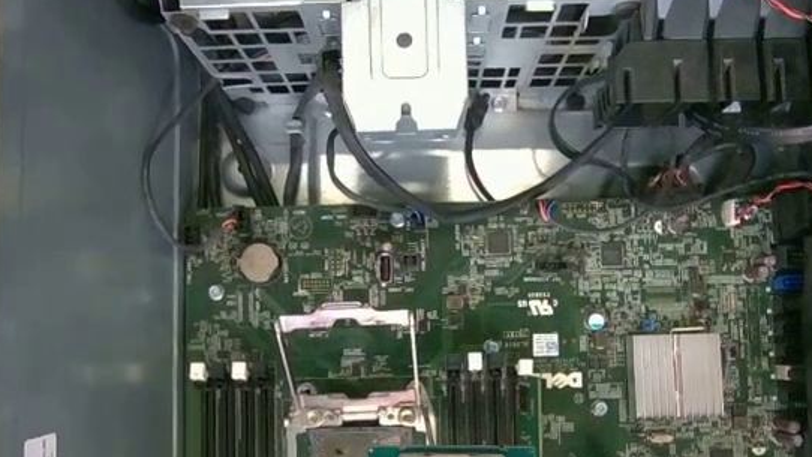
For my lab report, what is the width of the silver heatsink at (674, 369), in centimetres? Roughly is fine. Around 5 centimetres, I'd say.
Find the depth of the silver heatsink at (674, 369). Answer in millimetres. The camera is 293 millimetres from the silver heatsink at (674, 369).
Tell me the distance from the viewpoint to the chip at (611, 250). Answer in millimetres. 306 millimetres or so.
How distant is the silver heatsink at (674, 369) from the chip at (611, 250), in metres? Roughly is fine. Estimated: 0.07 metres.
